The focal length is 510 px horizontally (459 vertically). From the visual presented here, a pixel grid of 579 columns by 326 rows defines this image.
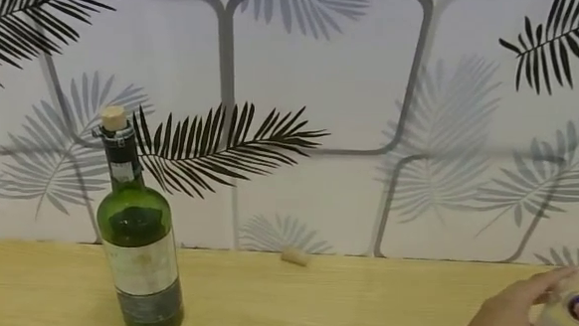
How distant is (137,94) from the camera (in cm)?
57.1

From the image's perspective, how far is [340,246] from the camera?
2.324ft

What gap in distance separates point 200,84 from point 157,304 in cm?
27.1

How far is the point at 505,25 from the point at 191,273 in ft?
1.539

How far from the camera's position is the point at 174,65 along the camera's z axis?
21.42 inches

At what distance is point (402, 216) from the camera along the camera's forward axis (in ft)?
2.211

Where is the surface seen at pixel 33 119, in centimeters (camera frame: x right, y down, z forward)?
(-30.0, -5.8, 58.1)

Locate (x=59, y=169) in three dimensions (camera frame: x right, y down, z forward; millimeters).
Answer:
(-293, 9, 626)

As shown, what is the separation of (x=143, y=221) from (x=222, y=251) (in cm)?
23.3

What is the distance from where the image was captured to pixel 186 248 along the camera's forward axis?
715mm

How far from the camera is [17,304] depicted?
60.5cm

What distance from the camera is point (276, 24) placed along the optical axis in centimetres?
52.0

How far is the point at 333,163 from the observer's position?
0.628 metres

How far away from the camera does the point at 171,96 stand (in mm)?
568

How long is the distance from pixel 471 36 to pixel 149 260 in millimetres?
391

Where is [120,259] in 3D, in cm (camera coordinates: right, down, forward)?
(-16.9, 10.6, 48.7)
